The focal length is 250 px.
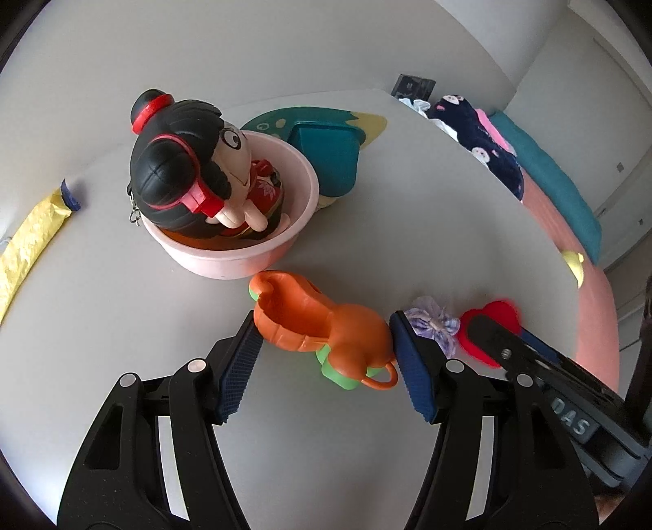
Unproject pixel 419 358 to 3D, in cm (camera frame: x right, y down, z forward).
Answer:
(3.4, 3.5, 8.1)

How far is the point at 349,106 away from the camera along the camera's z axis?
0.29 m

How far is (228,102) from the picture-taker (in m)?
0.22

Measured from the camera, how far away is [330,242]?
174mm

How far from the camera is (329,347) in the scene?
0.326 feet

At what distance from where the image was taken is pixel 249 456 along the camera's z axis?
9.4 cm

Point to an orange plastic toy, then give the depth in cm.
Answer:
(326, 326), 10.5 cm

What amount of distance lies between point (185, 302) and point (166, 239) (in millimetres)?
44

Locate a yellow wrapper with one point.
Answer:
(29, 245)

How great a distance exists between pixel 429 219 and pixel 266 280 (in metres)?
0.17

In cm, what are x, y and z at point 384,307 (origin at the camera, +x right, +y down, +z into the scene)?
(3.9, 3.0, 16.1)

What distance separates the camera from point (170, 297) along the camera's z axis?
0.397 feet

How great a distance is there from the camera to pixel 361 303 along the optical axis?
0.16m

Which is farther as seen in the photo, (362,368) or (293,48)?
(293,48)

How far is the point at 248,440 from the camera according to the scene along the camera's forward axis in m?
0.10

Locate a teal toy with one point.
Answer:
(330, 151)

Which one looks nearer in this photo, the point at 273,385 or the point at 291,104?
the point at 273,385

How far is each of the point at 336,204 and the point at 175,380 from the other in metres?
0.17

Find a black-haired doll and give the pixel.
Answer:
(183,171)

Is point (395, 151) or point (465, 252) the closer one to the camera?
point (465, 252)

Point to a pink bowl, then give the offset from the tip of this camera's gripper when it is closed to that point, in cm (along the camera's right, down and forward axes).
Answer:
(228, 265), offset (-4.2, -3.3, -2.5)

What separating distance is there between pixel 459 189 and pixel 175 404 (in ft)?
1.08
